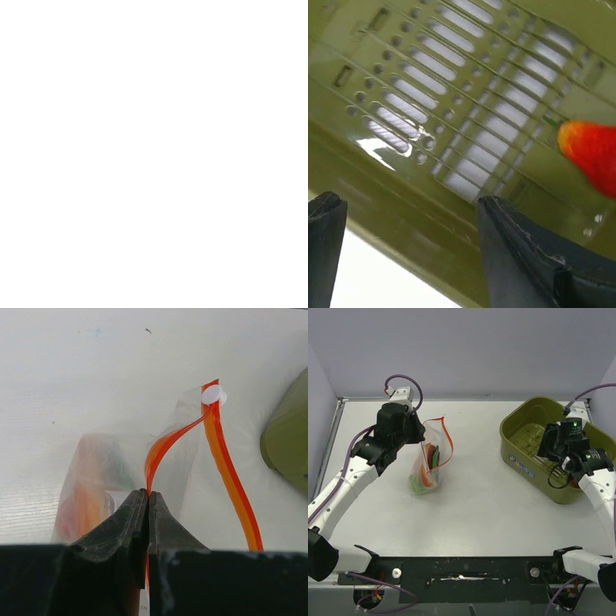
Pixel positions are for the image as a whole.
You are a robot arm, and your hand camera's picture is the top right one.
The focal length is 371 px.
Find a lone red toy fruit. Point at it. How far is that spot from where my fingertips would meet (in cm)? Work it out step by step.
Where the fingertips would meet: pixel (409, 200), depth ≈ 14.9 cm
Lone red toy fruit: pixel (611, 156), depth ≈ 29.2 cm
Ahead = object depth - fingertip depth = 29.2 - 14.9 = 14.3 cm
Right of the fingertips ≈ 15.8 cm
Down from the fingertips ≈ -1.7 cm
Total distance = √(ahead² + right² + down²) = √(14.3² + 15.8² + (-1.7)²) = 21.4 cm
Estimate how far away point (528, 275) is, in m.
0.086
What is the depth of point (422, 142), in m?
0.365
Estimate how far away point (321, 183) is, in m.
0.235
